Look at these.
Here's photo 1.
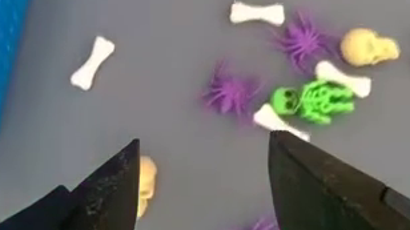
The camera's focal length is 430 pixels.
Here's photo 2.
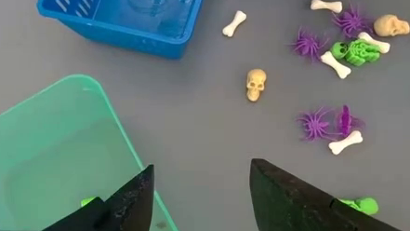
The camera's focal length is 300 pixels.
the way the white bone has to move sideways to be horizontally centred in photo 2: left.
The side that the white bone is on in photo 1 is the left.
